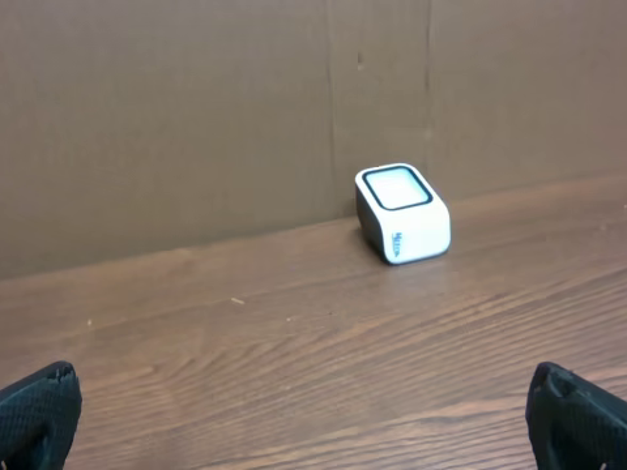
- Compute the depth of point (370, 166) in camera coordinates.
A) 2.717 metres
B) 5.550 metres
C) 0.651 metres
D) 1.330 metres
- C) 0.651 metres
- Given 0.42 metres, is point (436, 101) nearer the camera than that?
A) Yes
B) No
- B) No
